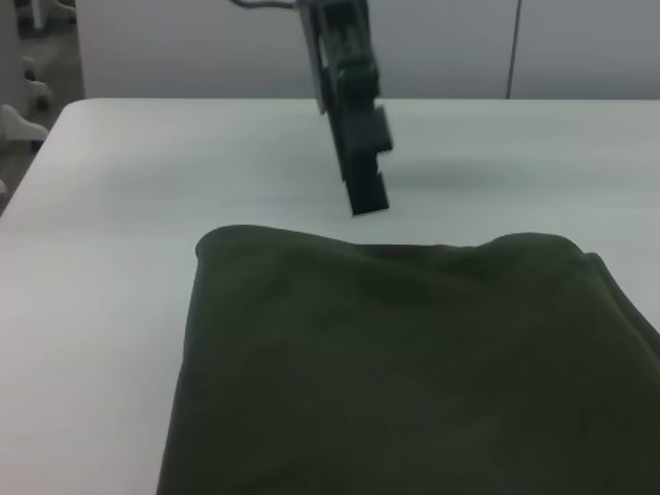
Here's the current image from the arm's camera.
Along the camera's viewing axis, the point at (228, 241) is 48 cm out.
From the camera's viewpoint, the farther of the point at (581, 343) and the point at (427, 235) is the point at (427, 235).
From where the picture was taken, the point at (161, 448) is about 35 cm away.
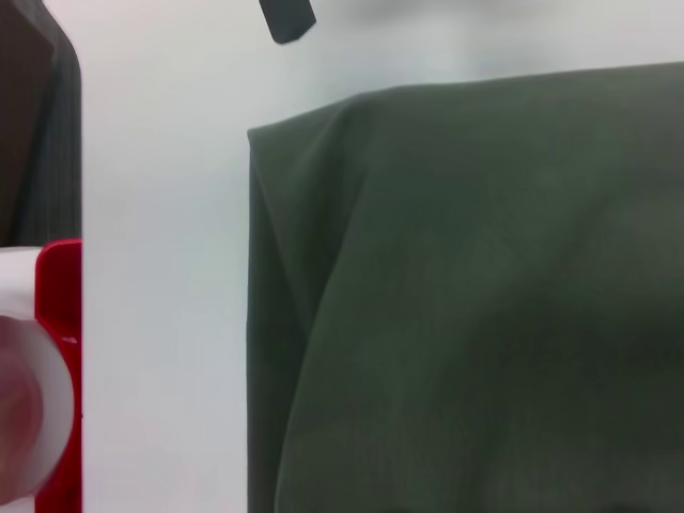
Along the camera's viewing axis, the point at (456, 206) is 25 cm out.
From the camera's viewpoint, the farther of the point at (576, 281) and the point at (215, 121) is the point at (215, 121).
From where the picture was taken, the point at (387, 336) is about 24 cm away.
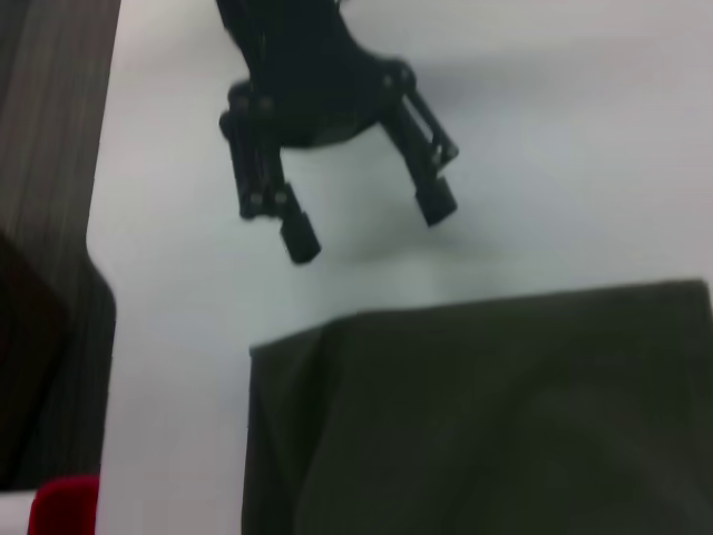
Along the camera's viewing axis, the point at (182, 51) is 55 cm out.
From the camera's viewpoint, the farther of the point at (304, 54) and the point at (361, 310) is the point at (361, 310).
From where the picture was taken, the point at (305, 447) is about 34 cm away.
